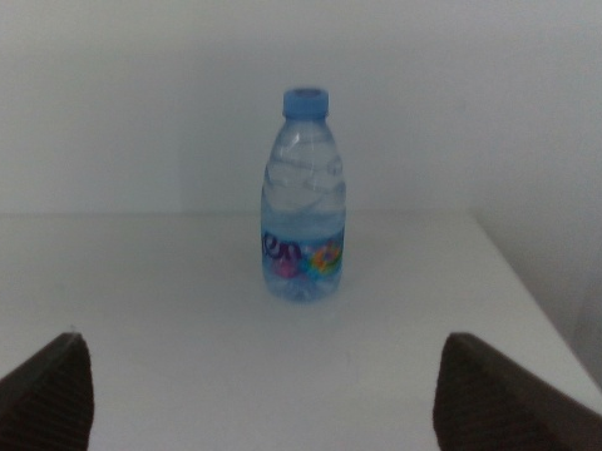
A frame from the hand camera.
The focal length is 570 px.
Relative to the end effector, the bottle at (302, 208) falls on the right.
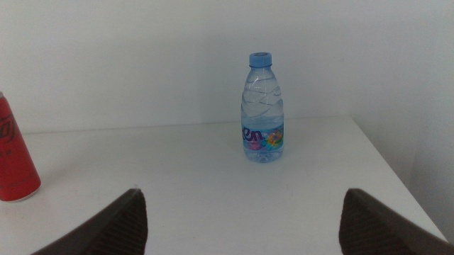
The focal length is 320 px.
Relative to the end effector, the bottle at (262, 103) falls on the right.
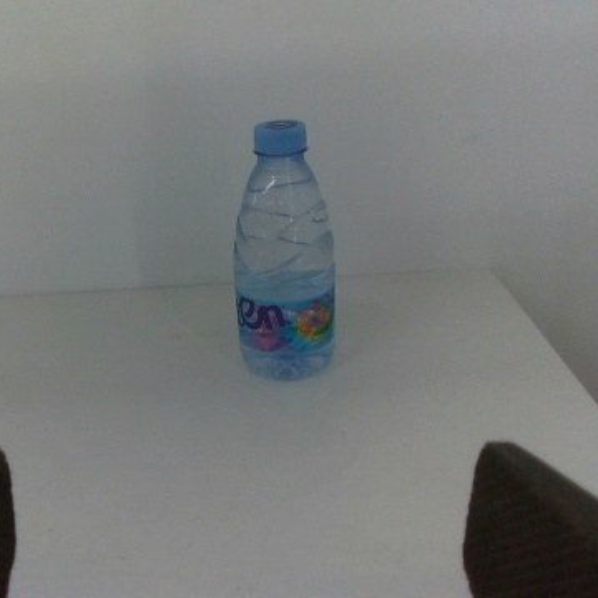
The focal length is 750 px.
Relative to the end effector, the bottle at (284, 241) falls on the right.
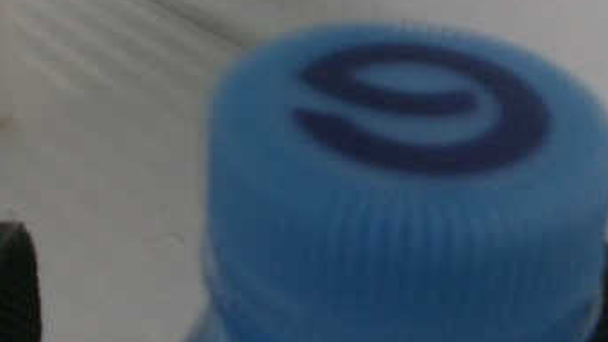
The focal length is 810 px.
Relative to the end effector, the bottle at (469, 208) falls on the right.
